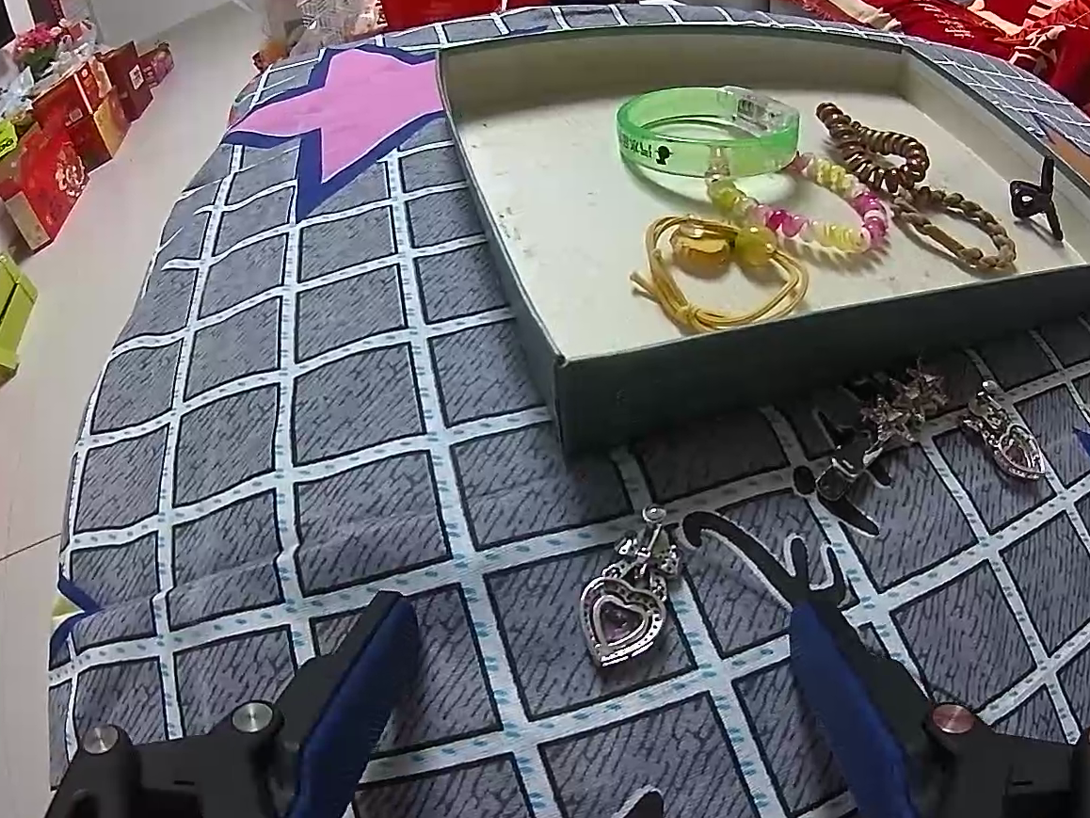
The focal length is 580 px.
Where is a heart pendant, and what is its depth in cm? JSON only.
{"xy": [625, 613], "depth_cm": 12.1}
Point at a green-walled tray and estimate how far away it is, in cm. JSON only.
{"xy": [829, 355], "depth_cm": 14.1}
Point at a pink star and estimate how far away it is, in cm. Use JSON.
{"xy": [342, 117], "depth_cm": 25.1}
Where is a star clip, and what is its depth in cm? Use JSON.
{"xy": [878, 424], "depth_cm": 14.4}
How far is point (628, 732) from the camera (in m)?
0.109
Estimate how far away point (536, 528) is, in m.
0.132
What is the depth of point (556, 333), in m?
0.164
